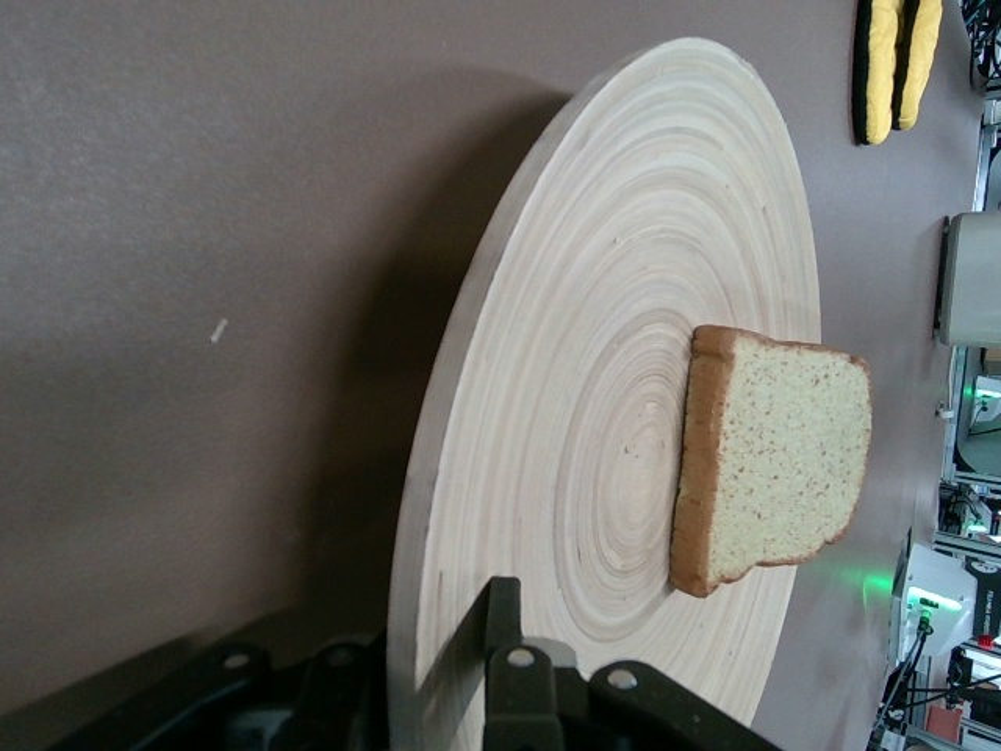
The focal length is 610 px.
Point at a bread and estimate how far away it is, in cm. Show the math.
Pixel: (776, 410)
Opposite edges: (763, 564), (786, 343)
Size in the image = √((786 - 763)² + (564 - 343)²) = 222 px
Physical size ≈ 10.2 cm
Depth = focal length × physical size / size in the image = 610 × 10.2 / 222 = 28.0 cm
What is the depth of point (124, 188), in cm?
10.4
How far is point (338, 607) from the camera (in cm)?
14.8
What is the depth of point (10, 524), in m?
0.10
